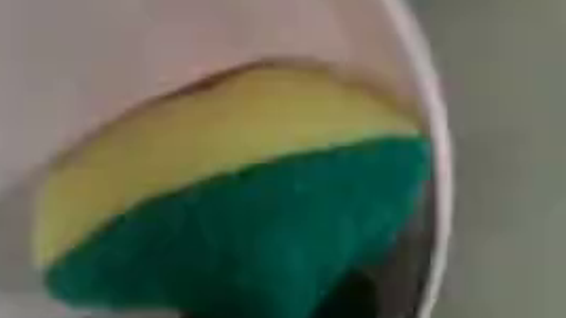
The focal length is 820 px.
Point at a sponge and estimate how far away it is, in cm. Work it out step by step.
Position in the image: (227, 200)
Edge pixels: (75, 150), (390, 244)
Apparent size = sqrt((390 - 75)^2 + (244 - 150)^2) = 329 px
True size: about 5.9 cm
Depth = focal length * true size / apparent size = 820 * 5.9 / 329 = 14.7 cm
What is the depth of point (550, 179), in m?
0.193
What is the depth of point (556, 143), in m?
0.188
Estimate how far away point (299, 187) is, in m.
0.138
